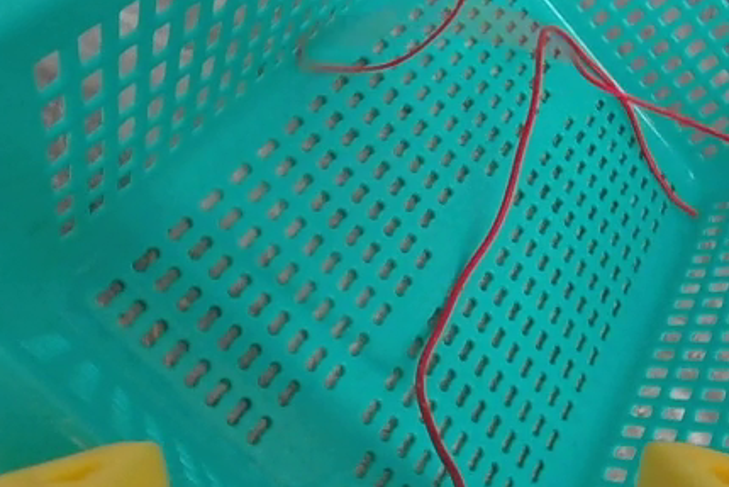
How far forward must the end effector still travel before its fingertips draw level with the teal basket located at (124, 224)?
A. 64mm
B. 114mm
B
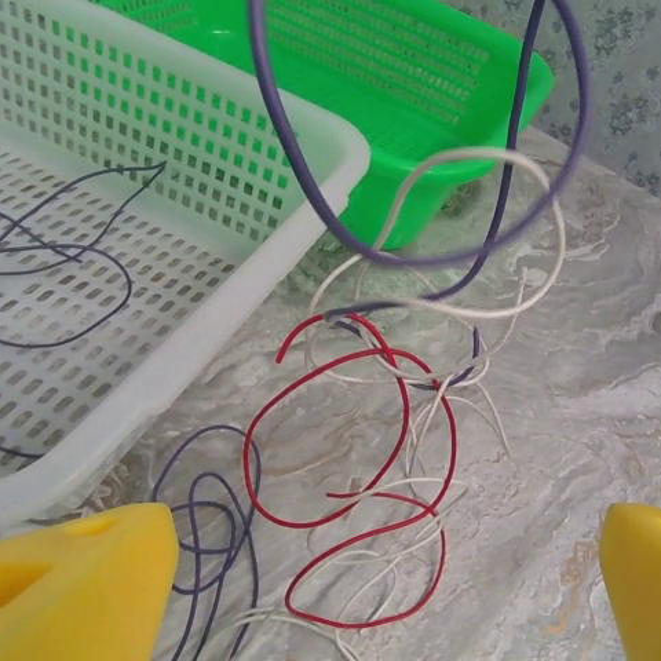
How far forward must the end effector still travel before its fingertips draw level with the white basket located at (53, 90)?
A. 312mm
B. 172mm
A
